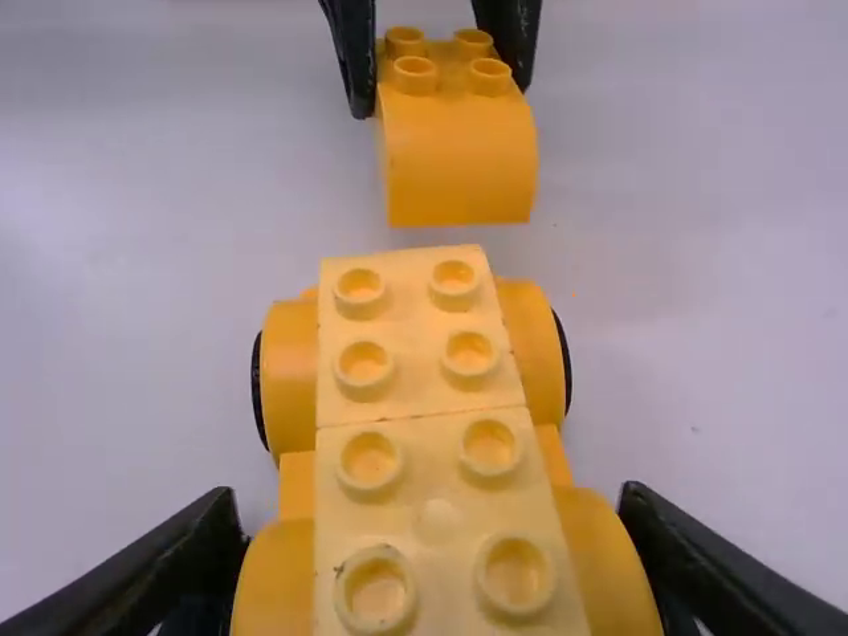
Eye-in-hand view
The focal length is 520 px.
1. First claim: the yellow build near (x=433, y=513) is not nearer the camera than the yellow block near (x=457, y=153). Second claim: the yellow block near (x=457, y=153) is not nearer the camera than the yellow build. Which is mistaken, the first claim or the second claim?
the first claim
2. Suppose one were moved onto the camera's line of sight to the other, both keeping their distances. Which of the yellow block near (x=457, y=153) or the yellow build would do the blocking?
the yellow build
